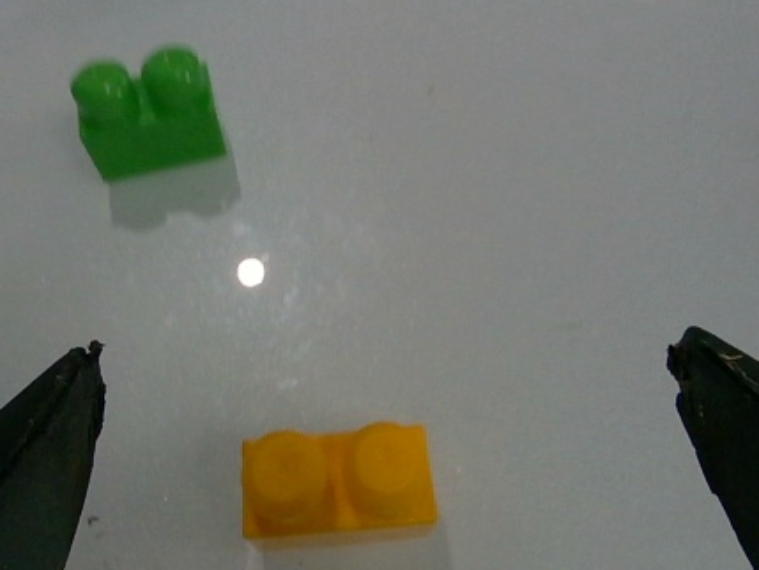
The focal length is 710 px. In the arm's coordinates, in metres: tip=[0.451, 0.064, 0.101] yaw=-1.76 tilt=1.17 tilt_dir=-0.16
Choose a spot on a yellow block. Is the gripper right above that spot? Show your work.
Yellow block: pixel (340, 478)
Where the gripper would land: (351, 540)
Gap right in the picture ≈ -0.003 m
Gap up in the picture ≈ 0.016 m
Picture right, in the arm's axes = (cos(yaw), sin(yaw)) = (cos(-1.76), sin(-1.76)) = (-0.188, -0.982)
Picture up, in the arm's axes = (-sin(yaw), cos(yaw)) = (0.982, -0.188)
Move = gap right * picture right + gap up * picture up = -0.003 * (-0.188, -0.982) + 0.016 * (0.982, -0.188) = (0.016, 0.000) m
Goal = tip + move = (0.451, 0.064) + (0.016, 0.000) = (0.467, 0.064) m
Length of the move = sqrt(0.016^2 + 0.000^2) = 0.016 m
Lined up (within 0.02 m)? 0.016 < 0.02, so yes
